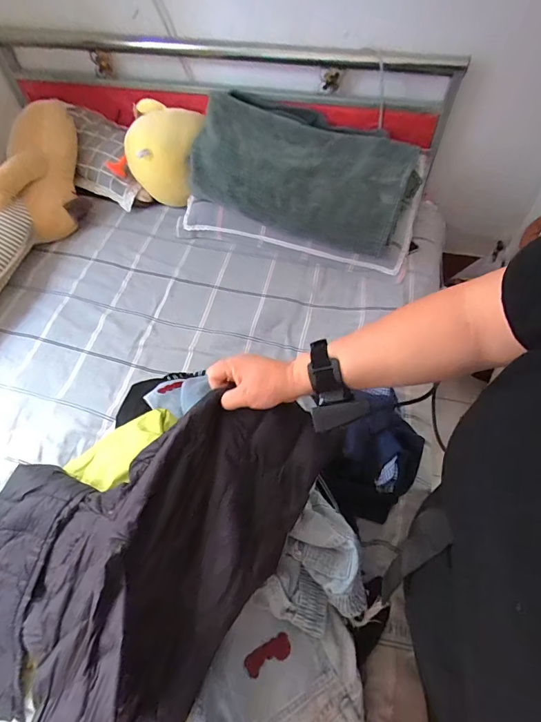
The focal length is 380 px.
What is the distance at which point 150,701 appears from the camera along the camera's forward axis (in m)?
0.440

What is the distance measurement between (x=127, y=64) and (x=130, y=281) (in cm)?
71.7

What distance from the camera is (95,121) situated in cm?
136.6

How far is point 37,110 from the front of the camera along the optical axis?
111.3cm

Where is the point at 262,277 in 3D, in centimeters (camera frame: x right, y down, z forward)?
(-2.4, -25.5, 117.1)

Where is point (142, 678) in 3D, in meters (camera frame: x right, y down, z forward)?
(-0.148, 0.367, 0.444)

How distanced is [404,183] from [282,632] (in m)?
1.075

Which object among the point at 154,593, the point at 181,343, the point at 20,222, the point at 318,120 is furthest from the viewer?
the point at 318,120

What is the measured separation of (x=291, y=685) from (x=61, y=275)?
113.3 cm

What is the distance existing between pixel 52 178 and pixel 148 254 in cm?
35.9

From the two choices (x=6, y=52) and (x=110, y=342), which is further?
(x=6, y=52)

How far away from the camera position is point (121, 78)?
4.146ft

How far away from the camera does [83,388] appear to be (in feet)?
3.049

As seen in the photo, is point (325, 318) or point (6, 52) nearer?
point (325, 318)

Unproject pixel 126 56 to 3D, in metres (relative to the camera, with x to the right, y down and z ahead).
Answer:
(-0.449, -0.948, 1.200)

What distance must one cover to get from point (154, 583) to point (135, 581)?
0.022m

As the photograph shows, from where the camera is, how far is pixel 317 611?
0.512m

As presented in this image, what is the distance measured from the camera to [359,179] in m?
1.046

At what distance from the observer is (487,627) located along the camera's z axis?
32.9 centimetres

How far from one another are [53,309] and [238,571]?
912 millimetres

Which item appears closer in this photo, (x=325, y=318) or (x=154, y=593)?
(x=154, y=593)

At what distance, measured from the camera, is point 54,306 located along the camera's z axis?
1.064m

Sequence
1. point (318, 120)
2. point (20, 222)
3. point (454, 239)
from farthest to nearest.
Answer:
1. point (454, 239)
2. point (318, 120)
3. point (20, 222)
